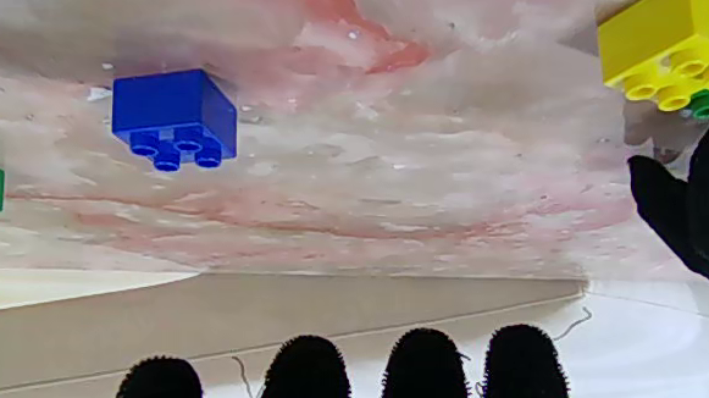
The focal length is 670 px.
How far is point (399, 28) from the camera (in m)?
0.202
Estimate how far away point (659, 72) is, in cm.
19.8
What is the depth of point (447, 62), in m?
0.224
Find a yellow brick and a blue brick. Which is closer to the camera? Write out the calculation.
Yellow brick: at (675, 42), depth: about 18.5 cm
Blue brick: at (176, 119), depth: about 21.7 cm
Comparison: 18.5 < 21.7
Closer: yellow brick
